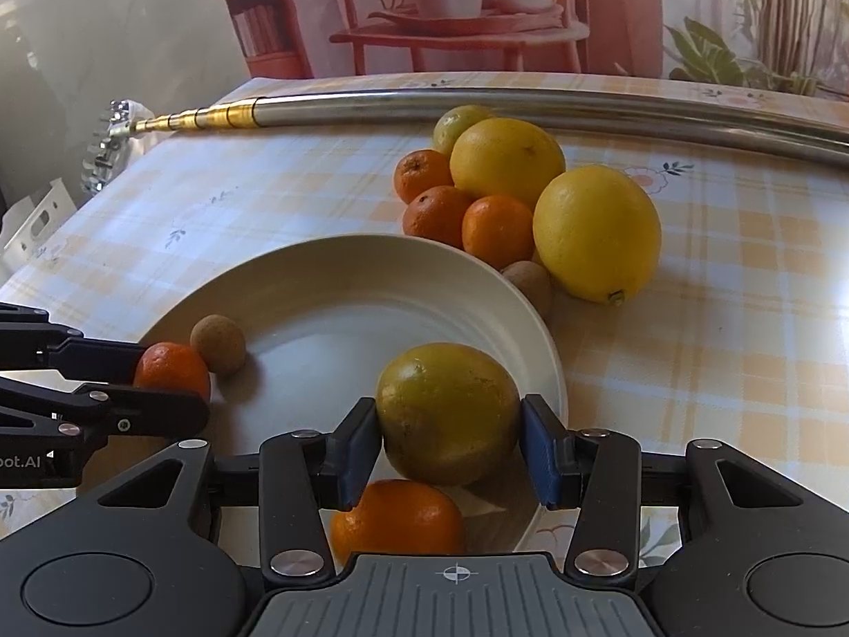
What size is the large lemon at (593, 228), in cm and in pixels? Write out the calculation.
Actual span ≈ 5.8 cm
Opposite edges: (553, 180), (643, 286)
Apparent span = √((643 − 553)² + (286 − 180)²) = 139 px
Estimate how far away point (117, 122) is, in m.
0.58
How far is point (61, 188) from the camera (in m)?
1.02
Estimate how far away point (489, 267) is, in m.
0.21
